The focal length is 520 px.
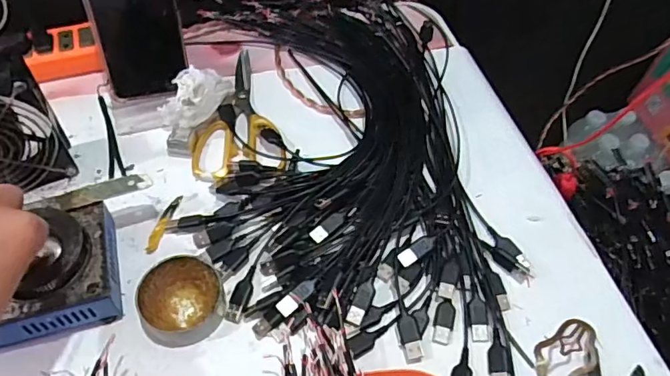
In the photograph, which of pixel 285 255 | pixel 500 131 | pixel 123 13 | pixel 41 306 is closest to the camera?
pixel 41 306

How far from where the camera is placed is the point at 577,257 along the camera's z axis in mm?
459

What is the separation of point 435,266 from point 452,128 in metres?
0.161

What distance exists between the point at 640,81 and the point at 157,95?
0.803m

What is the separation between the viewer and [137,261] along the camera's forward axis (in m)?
0.440

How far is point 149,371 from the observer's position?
39.1 cm

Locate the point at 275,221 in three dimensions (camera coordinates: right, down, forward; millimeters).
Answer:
(-52, 29, 455)

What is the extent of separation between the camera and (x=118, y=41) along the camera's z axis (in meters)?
0.502

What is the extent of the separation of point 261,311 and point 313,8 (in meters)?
0.375

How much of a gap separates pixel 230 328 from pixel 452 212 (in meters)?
0.215

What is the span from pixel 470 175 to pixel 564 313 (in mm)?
151

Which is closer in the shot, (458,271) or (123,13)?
(458,271)

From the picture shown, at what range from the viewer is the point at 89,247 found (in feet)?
1.299

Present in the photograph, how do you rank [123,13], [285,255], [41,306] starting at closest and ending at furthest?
[41,306]
[285,255]
[123,13]

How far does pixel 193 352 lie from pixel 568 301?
0.308 m

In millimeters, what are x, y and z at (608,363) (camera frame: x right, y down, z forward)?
(211, 136, 403)

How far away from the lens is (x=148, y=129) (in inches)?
20.73

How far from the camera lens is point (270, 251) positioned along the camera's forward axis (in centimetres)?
43.8

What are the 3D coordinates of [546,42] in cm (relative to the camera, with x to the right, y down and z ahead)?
(32.9, -22.7, 81.3)

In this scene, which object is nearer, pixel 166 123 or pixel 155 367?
pixel 155 367

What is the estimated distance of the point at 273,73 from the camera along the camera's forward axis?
581mm

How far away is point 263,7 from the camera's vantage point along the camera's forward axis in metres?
0.619

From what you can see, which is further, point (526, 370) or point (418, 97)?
point (418, 97)
